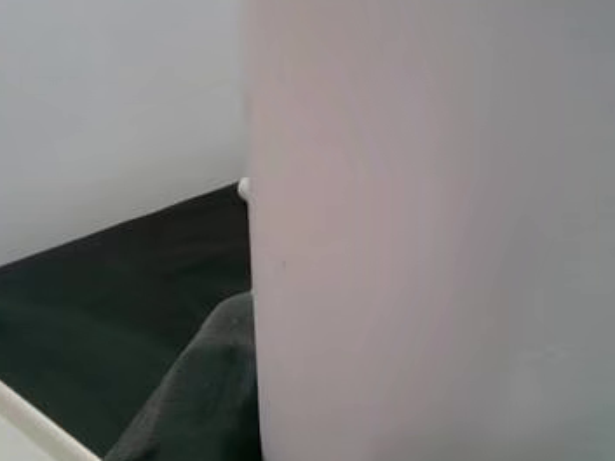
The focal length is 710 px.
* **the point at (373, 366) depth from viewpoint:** 5 centimeters.
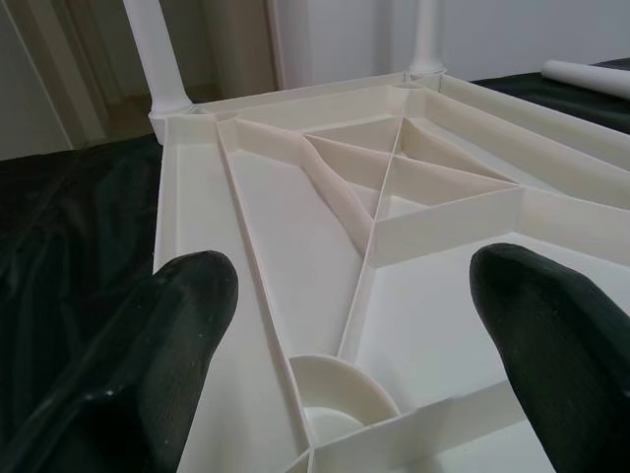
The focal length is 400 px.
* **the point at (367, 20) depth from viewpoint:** 59 centimeters.
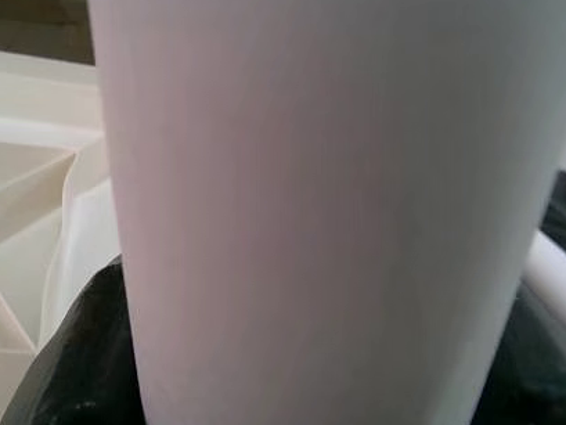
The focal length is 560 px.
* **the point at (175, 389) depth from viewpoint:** 5 centimeters.
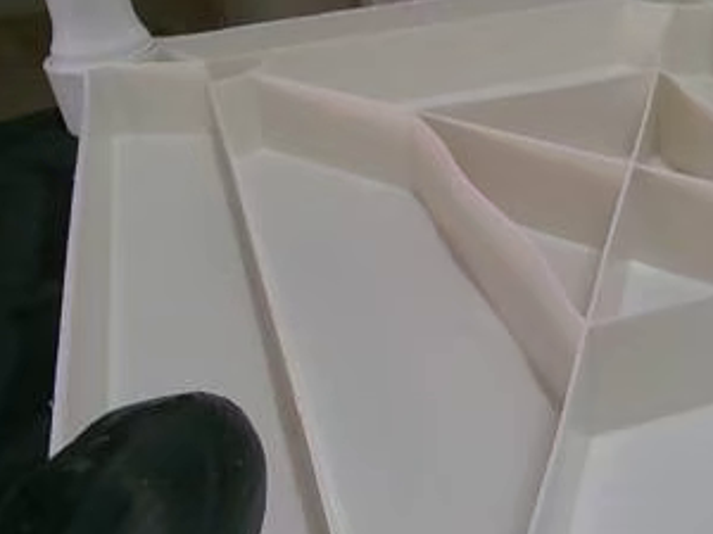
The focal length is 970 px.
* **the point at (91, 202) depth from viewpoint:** 34 centimeters.
